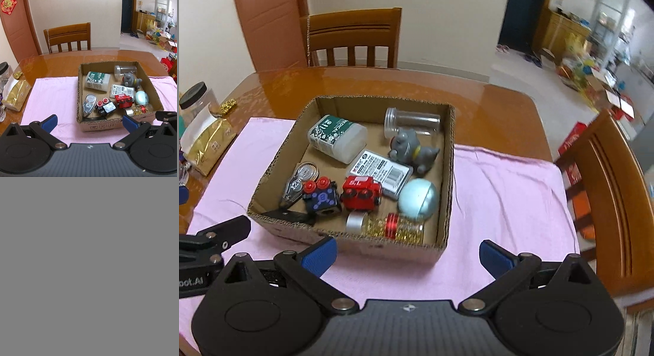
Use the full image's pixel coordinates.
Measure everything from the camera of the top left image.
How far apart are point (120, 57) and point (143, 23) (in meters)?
3.492

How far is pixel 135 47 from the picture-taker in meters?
2.259

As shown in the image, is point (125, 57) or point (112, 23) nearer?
point (125, 57)

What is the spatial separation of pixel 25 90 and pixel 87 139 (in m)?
0.321

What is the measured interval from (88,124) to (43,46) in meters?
2.310

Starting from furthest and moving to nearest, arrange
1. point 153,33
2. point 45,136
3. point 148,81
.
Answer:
point 153,33
point 148,81
point 45,136

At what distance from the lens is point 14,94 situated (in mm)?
326

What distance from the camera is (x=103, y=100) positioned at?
0.303 metres

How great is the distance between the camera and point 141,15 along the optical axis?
96.48 inches

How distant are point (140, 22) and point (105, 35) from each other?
6.725 feet

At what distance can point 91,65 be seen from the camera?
0.400m

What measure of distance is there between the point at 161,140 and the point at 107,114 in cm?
23.4

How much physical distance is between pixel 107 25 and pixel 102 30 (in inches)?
5.78

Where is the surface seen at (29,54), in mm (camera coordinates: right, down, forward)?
(-1167, -680, 1704)

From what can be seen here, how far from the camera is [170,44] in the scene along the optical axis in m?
1.979

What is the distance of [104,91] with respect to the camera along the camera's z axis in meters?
0.365

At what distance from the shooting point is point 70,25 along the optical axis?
0.695 meters

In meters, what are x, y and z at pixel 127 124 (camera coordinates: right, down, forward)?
(0.049, 0.045, 0.114)

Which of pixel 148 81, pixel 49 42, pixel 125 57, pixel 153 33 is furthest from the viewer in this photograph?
pixel 153 33

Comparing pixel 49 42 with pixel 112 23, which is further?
pixel 112 23

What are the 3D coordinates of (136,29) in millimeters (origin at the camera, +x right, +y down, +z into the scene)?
(1708, -2139, 2907)

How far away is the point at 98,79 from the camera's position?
13.58 inches

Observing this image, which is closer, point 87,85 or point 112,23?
point 87,85
